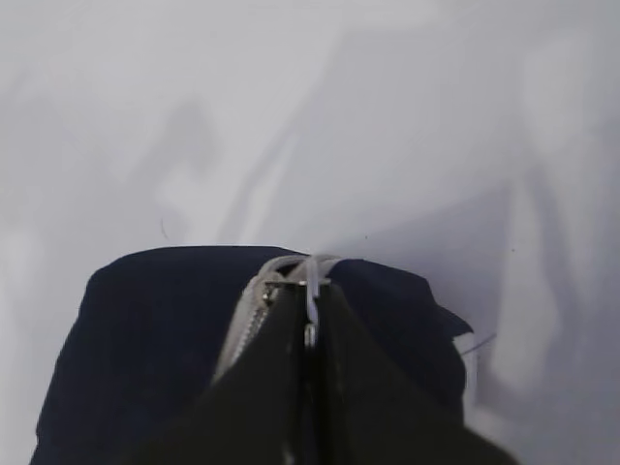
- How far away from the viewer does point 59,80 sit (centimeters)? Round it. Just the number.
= 43
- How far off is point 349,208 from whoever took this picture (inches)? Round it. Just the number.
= 13
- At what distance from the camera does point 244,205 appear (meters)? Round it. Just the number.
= 0.36
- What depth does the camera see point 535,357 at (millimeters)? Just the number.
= 290
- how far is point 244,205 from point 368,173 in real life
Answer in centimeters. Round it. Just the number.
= 10
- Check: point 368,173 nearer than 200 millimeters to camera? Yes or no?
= No.
